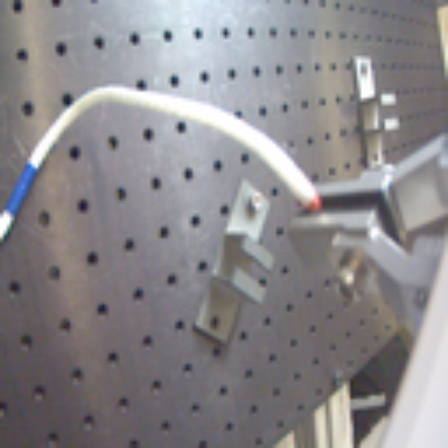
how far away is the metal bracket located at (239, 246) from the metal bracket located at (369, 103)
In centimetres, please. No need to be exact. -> about 21 cm
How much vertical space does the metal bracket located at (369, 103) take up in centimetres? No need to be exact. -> about 3 cm
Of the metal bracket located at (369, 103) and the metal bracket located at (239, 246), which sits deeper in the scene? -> the metal bracket located at (369, 103)
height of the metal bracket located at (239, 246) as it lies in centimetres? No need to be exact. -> about 3 cm
